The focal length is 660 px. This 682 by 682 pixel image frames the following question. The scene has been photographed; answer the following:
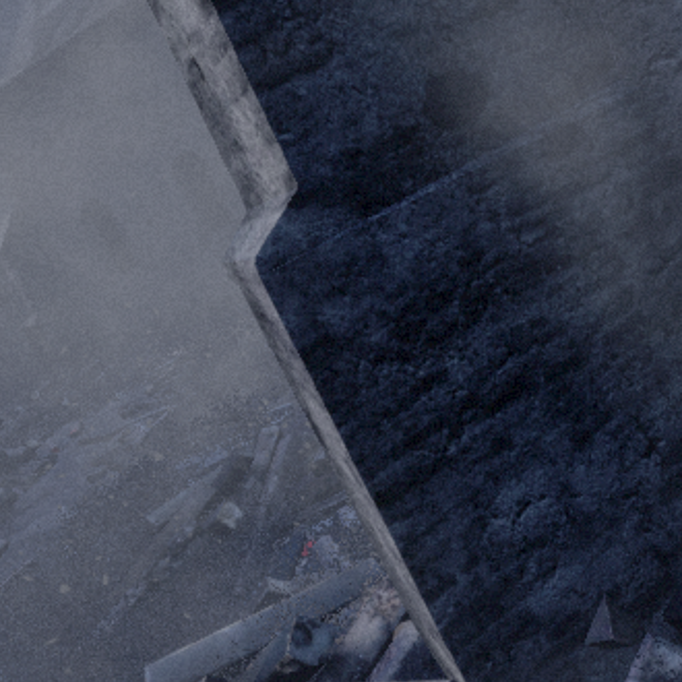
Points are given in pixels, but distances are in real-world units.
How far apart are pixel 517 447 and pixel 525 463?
66 millimetres

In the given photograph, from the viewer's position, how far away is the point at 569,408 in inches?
86.9

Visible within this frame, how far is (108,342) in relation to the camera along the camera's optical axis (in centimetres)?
1720

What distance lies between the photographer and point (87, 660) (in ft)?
12.6

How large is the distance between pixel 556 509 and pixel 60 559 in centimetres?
510

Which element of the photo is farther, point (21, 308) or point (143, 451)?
point (21, 308)

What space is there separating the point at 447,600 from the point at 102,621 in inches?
128

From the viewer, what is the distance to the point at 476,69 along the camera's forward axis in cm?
202

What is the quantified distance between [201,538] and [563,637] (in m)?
3.03

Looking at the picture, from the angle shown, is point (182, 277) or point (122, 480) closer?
point (122, 480)

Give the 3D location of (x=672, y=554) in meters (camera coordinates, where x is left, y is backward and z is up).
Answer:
(-1.17, -2.43, -0.76)

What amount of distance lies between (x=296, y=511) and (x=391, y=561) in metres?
3.09

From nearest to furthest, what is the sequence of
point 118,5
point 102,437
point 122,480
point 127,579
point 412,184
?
1. point 412,184
2. point 127,579
3. point 122,480
4. point 102,437
5. point 118,5

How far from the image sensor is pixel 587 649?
2327 mm

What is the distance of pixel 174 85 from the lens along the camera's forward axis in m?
14.3

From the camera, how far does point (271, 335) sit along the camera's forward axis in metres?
2.24

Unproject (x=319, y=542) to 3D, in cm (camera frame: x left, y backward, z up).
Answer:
(16, -463, -140)

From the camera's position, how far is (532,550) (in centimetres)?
221

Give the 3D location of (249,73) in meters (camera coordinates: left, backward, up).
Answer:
(0.25, -1.76, 0.72)

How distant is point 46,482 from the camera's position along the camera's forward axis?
9.58m

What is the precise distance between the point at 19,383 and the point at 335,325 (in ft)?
60.5

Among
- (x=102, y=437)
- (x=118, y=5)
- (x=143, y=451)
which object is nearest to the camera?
(x=143, y=451)

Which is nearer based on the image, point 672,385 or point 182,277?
point 672,385
